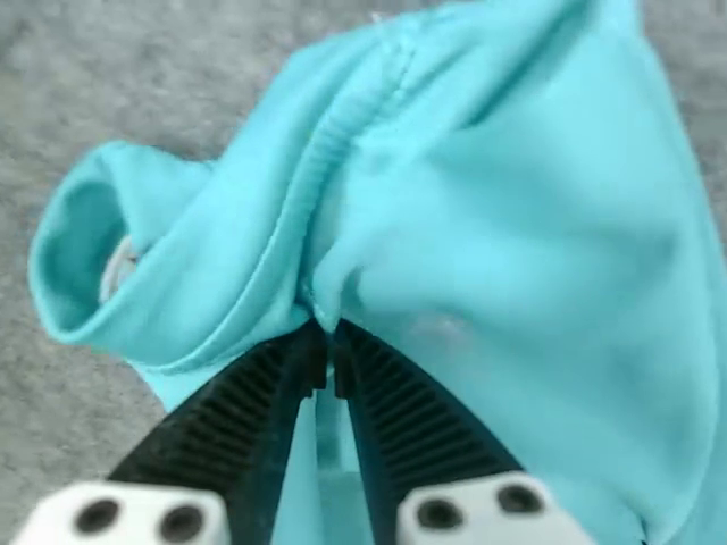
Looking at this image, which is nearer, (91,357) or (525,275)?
(525,275)

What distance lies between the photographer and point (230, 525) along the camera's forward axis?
74 millimetres

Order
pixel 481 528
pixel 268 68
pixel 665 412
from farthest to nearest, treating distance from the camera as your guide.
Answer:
pixel 665 412 > pixel 268 68 > pixel 481 528

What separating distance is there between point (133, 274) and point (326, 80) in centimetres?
5.9

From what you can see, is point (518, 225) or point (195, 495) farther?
point (518, 225)

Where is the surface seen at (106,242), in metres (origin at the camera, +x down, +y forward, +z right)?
(-0.005, 0.121, -0.059)

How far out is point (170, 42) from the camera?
4.30 inches

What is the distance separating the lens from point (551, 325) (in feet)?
0.419

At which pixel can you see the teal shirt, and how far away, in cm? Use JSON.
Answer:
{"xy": [511, 227], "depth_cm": 11.8}

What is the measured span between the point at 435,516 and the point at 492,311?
0.060 meters

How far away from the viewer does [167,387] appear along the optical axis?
132mm

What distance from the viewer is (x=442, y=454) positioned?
0.087 metres

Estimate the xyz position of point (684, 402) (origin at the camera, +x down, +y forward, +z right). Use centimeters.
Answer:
(3.5, 13.4, 8.4)

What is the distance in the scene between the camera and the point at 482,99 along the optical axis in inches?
4.16

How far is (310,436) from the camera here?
0.142 meters

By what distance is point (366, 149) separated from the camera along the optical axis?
0.367 ft

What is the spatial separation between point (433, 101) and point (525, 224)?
0.035 m

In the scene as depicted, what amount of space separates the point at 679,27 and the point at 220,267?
0.357ft
